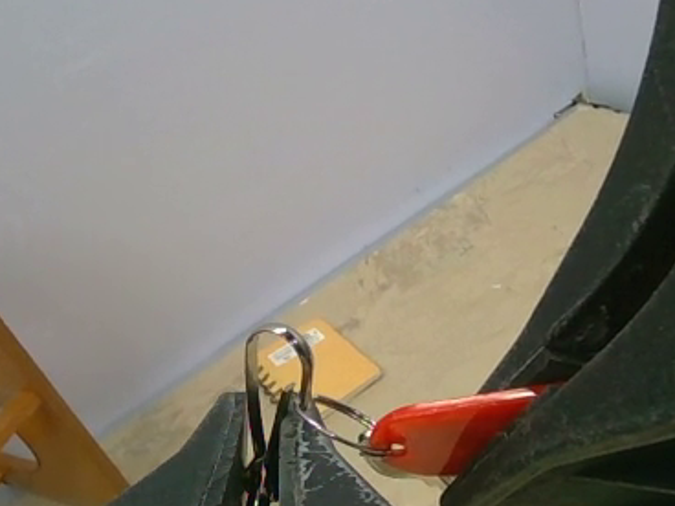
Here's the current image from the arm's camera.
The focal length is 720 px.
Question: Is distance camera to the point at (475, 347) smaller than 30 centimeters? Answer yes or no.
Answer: No.

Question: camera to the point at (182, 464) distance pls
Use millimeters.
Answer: ~99 millimeters.

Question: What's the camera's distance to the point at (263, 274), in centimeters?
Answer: ~71.4 centimeters.

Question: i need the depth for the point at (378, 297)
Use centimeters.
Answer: ~67.1 centimeters.

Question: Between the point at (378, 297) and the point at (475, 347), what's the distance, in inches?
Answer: ~4.7 inches.

